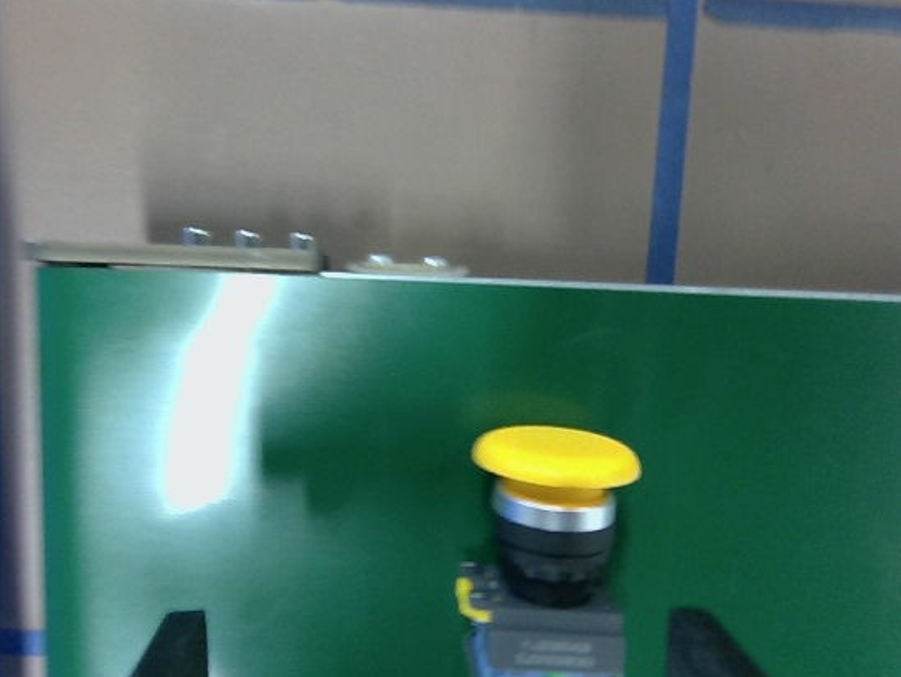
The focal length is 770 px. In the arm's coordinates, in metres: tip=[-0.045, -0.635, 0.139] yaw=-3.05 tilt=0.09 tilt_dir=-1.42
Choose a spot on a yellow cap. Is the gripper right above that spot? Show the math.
Yellow cap: pixel (555, 464)
Where the gripper would land: (429, 533)
Offset right in the picture ≈ 0.034 m
Offset up in the picture ≈ 0.024 m
Picture right, in the arm's axes = (cos(yaw), sin(yaw)) = (cos(-3.05), sin(-3.05)) = (-0.996, -0.091)
Picture up, in the arm's axes = (-sin(yaw), cos(yaw)) = (0.091, -0.996)
Move = offset right * picture right + offset up * picture up = 0.034 * (-0.996, -0.091) + 0.024 * (0.091, -0.996) = (-0.032, -0.027) m
New position = tip + move = (-0.045, -0.635) + (-0.032, -0.027) = (-0.077, -0.662) m
Distance to move = sqrt((-0.032)^2 + (-0.027)^2) = 0.042 m
Lined up (within 0.02 m)? 0.042 >= 0.02, so no
